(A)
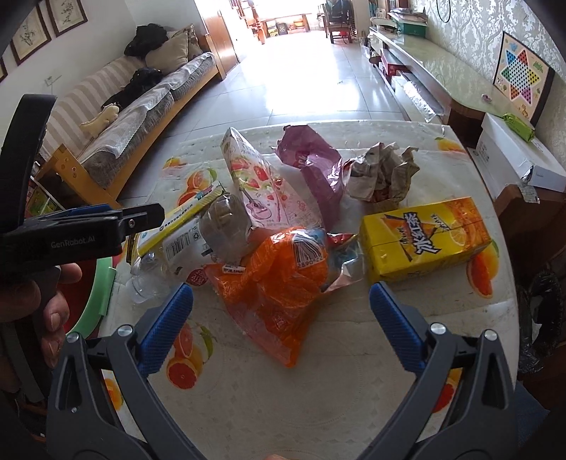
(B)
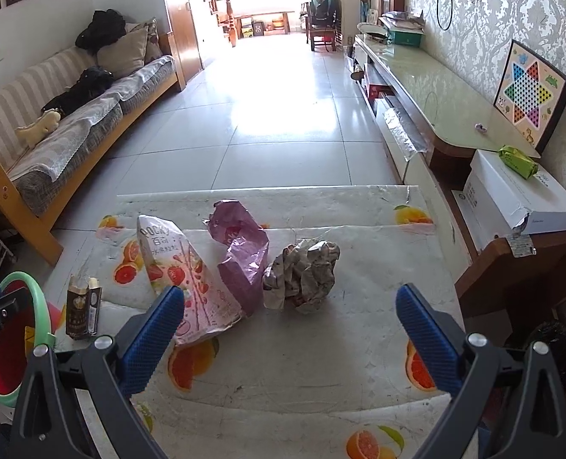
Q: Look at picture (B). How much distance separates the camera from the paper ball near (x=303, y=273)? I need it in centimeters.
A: Approximately 23.3 centimeters.
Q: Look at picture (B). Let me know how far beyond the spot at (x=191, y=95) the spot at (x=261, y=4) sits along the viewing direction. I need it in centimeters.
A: Approximately 131.0 centimeters.
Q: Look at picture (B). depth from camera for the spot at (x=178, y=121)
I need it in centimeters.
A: Approximately 156.5 centimeters.
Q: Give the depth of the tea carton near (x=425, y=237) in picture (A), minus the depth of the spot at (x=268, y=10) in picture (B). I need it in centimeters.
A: -314.2 centimeters.
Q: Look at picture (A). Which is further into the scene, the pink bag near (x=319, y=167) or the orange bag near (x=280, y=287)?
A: The pink bag.
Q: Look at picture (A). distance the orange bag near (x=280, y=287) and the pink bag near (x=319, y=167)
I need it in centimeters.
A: Approximately 12.6 centimeters.
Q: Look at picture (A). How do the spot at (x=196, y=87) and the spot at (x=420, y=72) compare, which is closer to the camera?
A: The spot at (x=420, y=72).
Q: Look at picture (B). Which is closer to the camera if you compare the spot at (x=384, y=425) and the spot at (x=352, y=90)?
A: The spot at (x=384, y=425).
